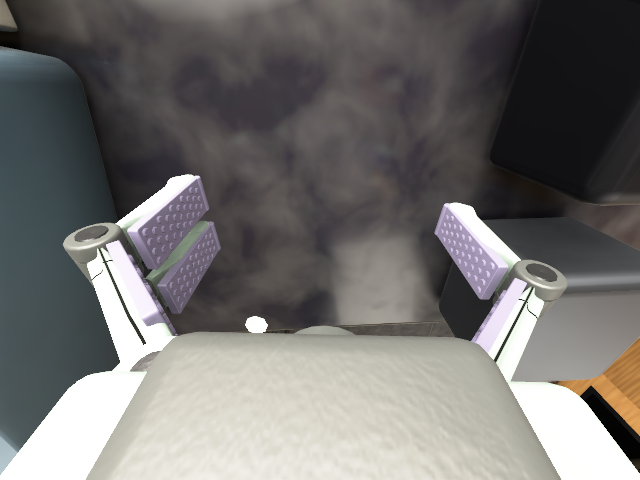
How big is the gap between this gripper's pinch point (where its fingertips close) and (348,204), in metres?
0.057

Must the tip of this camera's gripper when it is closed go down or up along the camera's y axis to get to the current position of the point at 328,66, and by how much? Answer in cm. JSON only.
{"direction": "up", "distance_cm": 8.5}

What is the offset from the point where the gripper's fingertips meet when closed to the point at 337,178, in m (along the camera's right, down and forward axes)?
(0.010, -0.030, 0.041)

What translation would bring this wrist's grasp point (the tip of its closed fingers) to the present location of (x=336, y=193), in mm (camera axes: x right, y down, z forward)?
(9, -21, 47)

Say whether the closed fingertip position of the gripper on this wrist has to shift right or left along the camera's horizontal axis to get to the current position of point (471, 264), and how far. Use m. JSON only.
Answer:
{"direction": "right", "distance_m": 0.060}

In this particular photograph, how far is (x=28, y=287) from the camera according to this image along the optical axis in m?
0.121

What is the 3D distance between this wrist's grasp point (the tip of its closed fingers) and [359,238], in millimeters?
75

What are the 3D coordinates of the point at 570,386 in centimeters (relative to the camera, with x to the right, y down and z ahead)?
(204.2, 119.4, 201.8)

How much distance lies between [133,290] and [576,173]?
171 millimetres

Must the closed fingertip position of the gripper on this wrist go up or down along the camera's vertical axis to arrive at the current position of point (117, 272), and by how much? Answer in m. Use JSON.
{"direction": "down", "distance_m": 0.021}

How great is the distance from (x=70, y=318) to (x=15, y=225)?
0.216ft

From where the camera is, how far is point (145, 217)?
0.088 m

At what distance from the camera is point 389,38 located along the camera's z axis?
0.440 feet

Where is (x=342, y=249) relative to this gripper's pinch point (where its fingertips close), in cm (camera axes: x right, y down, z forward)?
(1.6, 2.0, 7.2)

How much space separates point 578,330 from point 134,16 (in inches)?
11.70

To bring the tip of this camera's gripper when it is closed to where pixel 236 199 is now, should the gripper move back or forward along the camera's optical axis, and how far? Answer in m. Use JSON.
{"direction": "forward", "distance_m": 0.045}

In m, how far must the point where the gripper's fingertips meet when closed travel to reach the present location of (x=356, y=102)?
0.075

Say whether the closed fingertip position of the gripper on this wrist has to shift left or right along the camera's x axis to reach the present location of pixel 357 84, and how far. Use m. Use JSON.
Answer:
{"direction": "right", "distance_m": 0.019}

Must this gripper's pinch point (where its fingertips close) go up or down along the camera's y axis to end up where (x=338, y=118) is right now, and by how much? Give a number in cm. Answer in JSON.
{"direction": "up", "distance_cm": 6.3}

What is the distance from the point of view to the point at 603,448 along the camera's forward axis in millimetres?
33
